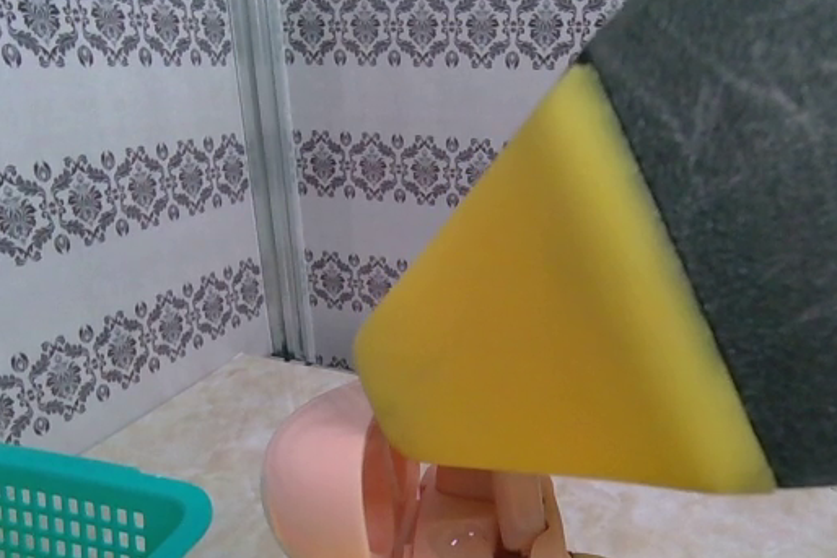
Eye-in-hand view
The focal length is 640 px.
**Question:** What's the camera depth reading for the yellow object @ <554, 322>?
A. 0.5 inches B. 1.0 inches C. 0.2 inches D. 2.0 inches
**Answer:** D

